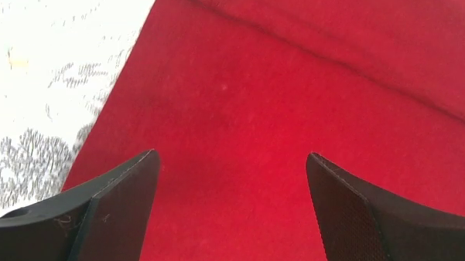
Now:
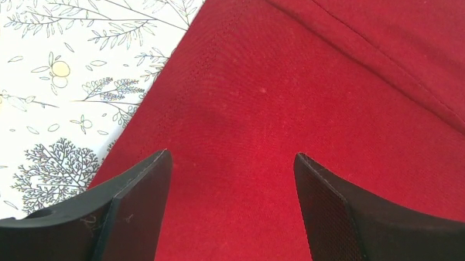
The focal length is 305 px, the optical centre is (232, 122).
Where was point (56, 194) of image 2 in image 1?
[29, 186]
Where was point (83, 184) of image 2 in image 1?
[56, 174]
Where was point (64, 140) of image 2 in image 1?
[31, 130]
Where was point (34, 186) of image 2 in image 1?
[6, 179]
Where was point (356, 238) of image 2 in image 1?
on the gripper
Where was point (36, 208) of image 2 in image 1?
[10, 202]
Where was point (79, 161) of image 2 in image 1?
[49, 150]
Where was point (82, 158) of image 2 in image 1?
[52, 147]
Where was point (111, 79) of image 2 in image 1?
[73, 64]
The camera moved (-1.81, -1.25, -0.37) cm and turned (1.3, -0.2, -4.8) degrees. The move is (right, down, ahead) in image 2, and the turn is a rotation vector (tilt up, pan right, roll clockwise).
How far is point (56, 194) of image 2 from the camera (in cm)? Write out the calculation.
Same point in image 1: (29, 186)
Lens distortion: small
Corrected for the turn = (29, 186) rotated by (-1.3, 0.2, 4.8) degrees = (25, 176)
Parallax in x = 25 - 56 = -31 px
Pixels from centre = 25 - 232 = -207 px
Depth = (focal length * move right - pixels from centre * move ahead) / parallax = (305 * (-1.81) - (-207) * (-0.37)) / (-31) = (-552.05 - 76.59) / (-31) = -628.64 / (-31) = 20.3 cm
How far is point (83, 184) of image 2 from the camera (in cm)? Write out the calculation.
Same point in image 1: (56, 174)
Lens distortion: small
Corrected for the turn = (56, 174) rotated by (-1.3, 0.2, 4.8) degrees = (53, 166)
Parallax in x = 53 - 83 = -30 px
Pixels from centre = 53 - 232 = -179 px
Depth = (focal length * move right - pixels from centre * move ahead) / parallax = (305 * (-1.81) - (-179) * (-0.37)) / (-30) = (-552.05 - 66.23) / (-30) = -618.28 / (-30) = 20.6 cm
